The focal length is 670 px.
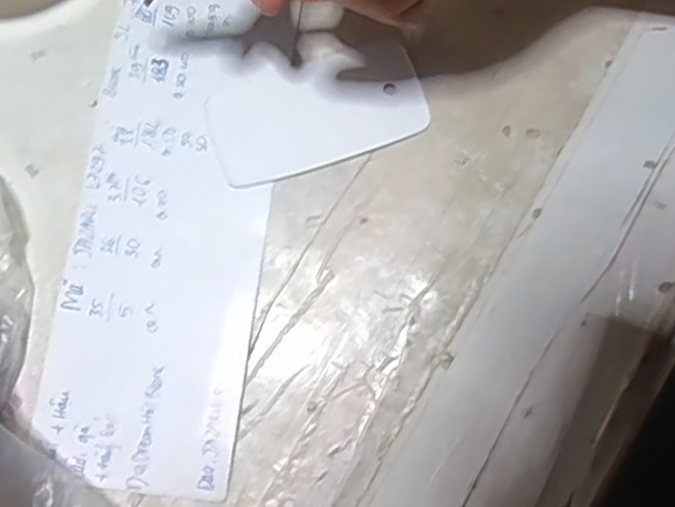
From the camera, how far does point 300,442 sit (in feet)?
0.968

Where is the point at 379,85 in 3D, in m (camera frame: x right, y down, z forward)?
(0.020, -0.081, 0.326)

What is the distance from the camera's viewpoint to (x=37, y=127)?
0.325 m

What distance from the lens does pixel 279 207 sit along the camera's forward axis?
1.037 ft

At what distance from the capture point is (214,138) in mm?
324

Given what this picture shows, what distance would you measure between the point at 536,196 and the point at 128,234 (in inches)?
7.52

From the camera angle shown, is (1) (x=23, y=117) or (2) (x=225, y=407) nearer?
(2) (x=225, y=407)

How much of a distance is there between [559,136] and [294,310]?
14.9cm

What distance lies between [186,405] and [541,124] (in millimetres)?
209

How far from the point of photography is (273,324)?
30.6cm

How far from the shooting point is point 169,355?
0.301 m

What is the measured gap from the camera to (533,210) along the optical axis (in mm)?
311

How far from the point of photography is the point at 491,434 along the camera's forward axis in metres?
0.295

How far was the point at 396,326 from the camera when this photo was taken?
11.92 inches

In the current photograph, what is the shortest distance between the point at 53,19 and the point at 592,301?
0.294 metres

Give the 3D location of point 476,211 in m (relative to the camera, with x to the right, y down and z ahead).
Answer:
(0.064, -0.020, 0.312)

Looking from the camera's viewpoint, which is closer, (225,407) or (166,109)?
(225,407)

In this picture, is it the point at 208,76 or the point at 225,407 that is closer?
the point at 225,407

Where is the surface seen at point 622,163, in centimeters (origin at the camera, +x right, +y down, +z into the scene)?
(13.4, -4.2, 31.7)

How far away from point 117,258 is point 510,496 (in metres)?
0.205

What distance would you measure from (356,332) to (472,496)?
86 mm
